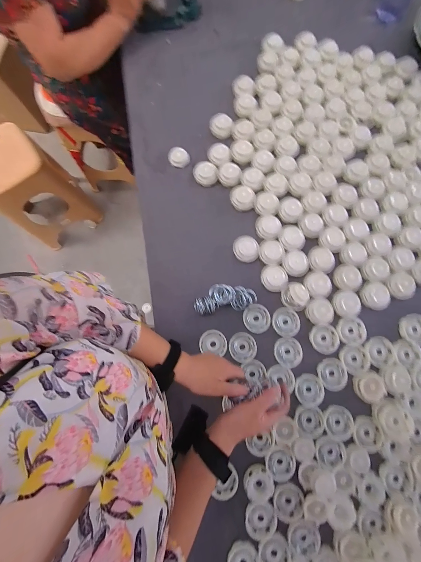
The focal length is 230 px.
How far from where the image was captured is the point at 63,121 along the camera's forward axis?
0.891 metres

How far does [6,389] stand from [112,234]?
1189mm

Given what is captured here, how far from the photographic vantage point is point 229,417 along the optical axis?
0.346 m

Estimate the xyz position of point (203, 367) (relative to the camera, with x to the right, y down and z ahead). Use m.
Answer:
(-0.011, 0.136, 0.371)

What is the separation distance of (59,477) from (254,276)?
1.584ft

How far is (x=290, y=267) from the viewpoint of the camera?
0.555m

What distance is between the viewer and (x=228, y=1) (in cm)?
73.3

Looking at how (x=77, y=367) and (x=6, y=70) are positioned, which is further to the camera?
(x=6, y=70)

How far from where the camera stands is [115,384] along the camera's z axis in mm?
246

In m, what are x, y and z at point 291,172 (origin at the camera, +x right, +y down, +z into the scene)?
(0.208, -0.276, 0.600)

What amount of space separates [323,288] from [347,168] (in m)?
0.323

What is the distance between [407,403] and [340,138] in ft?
2.121

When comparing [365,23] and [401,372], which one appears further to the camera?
[365,23]

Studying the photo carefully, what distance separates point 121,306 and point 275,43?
2.867ft

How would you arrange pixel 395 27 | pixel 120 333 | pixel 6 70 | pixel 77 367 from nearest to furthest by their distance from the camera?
1. pixel 77 367
2. pixel 120 333
3. pixel 395 27
4. pixel 6 70

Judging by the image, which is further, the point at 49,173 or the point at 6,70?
the point at 6,70

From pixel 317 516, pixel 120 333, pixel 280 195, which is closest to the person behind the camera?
pixel 120 333

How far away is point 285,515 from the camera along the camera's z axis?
437 mm

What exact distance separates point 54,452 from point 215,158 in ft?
2.115

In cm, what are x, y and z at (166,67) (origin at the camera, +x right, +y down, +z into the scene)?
(-13.6, -65.4, 72.1)

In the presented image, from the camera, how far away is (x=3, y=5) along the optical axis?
1.735 feet

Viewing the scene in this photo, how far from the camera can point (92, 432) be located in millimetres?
210

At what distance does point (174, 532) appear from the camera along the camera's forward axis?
0.916 feet
